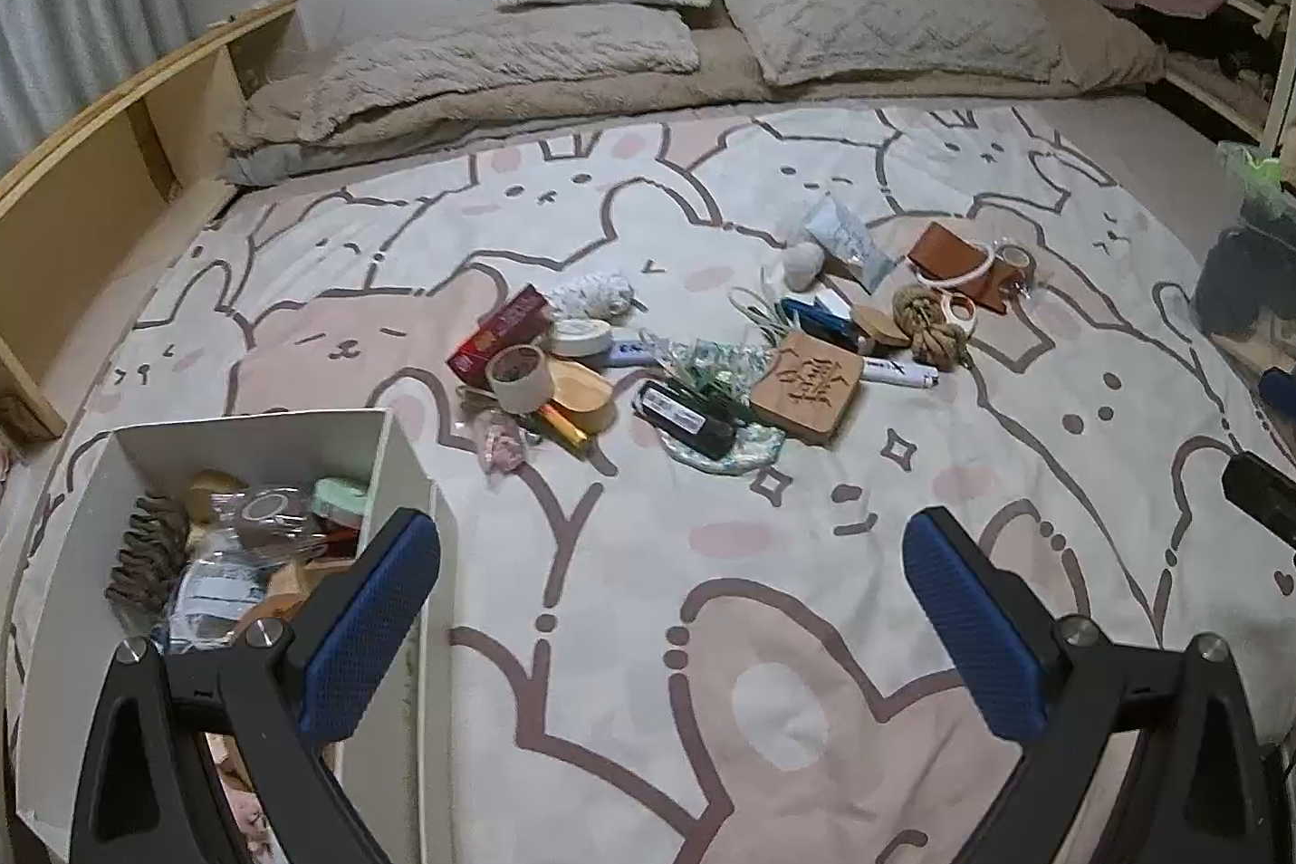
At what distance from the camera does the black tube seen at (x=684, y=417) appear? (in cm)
about 37.6 cm
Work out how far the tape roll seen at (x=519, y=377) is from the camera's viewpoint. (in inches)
about 15.4 in
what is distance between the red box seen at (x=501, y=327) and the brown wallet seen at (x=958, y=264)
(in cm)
about 40.5 cm
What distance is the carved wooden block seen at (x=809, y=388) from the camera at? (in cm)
about 37.8 cm
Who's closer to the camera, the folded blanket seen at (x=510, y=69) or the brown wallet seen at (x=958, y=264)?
the brown wallet
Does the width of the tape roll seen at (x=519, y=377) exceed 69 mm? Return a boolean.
false
